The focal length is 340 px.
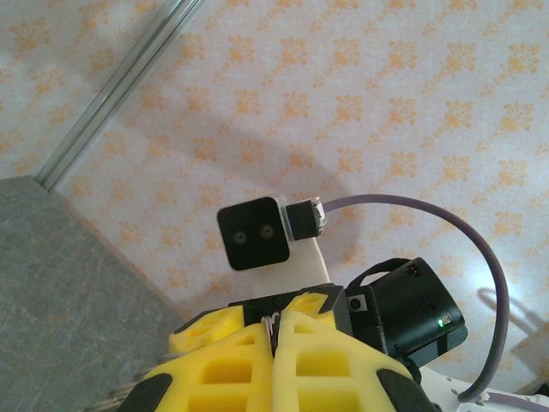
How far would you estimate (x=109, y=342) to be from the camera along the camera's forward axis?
0.534 metres

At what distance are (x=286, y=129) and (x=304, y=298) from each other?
50.0 cm

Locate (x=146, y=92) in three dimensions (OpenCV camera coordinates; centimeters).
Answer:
(-24.1, -22.3, 65.3)

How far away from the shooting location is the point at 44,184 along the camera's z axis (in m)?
0.691

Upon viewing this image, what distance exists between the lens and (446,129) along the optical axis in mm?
596

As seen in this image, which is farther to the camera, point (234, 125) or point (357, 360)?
point (234, 125)

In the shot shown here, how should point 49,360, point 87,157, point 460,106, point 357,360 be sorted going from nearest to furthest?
point 357,360 < point 49,360 < point 460,106 < point 87,157

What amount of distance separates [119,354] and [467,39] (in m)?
0.768

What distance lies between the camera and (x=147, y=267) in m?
0.737

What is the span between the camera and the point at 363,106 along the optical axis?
608mm

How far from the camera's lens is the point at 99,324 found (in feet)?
1.780

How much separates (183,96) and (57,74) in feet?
0.677

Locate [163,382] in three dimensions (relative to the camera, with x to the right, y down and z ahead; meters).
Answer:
(-0.020, 0.034, 0.064)

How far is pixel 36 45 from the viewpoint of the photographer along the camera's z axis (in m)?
0.451

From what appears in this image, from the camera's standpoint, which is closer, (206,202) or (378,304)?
(378,304)

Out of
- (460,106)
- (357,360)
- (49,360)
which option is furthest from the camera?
(460,106)

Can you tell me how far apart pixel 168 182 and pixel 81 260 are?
216 millimetres

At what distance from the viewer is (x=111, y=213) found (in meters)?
0.721

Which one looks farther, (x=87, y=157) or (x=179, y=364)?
(x=87, y=157)

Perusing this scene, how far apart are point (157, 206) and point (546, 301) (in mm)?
790

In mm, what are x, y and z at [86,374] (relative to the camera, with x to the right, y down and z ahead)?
(-259, 236, 470)

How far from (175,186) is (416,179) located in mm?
469

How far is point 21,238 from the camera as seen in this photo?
550mm
